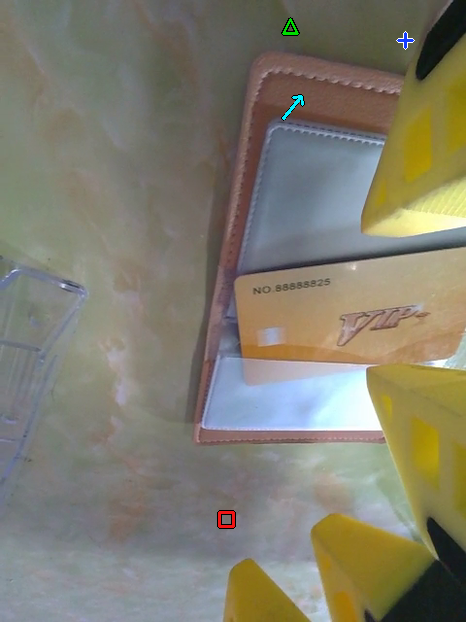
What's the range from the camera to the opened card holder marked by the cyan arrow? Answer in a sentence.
I'd say 95 millimeters.
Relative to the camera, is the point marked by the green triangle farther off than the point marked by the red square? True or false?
False.
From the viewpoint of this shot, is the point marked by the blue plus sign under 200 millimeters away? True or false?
True.
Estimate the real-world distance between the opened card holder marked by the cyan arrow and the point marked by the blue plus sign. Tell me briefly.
Best guess: 27 millimeters.
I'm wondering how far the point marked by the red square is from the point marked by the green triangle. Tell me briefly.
Roughly 271 millimeters in a straight line.
